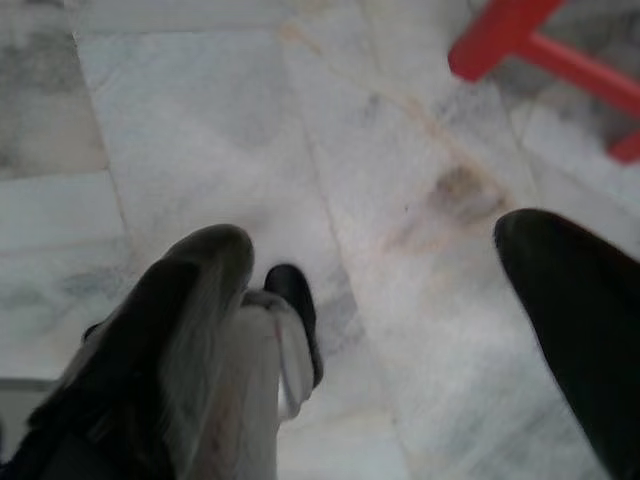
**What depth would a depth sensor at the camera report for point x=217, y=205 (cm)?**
65.0

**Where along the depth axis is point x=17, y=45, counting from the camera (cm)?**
67.3

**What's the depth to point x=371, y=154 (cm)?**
65.0

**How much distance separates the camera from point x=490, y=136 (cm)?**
64.6

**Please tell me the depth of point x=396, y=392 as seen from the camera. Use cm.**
63.6

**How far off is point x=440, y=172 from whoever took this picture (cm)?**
64.7

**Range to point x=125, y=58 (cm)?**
66.4

